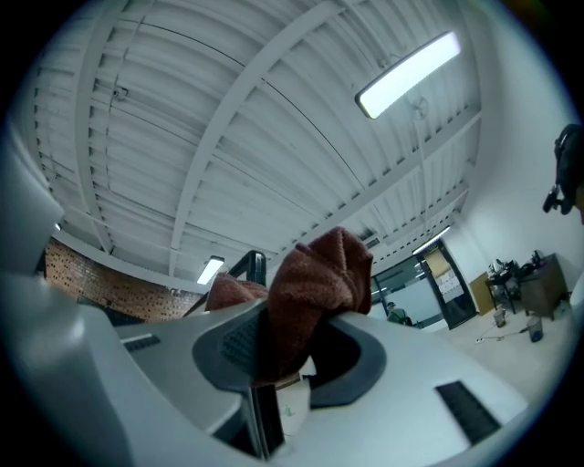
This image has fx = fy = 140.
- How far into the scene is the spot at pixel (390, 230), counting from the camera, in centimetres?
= 254.1
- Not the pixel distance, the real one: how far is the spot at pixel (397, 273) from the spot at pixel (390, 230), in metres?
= 2.053
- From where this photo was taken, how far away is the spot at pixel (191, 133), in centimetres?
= 83.3
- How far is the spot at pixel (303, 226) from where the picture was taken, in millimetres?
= 2004
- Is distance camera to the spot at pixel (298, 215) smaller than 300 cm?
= Yes
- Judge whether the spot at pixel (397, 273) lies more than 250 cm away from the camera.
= Yes
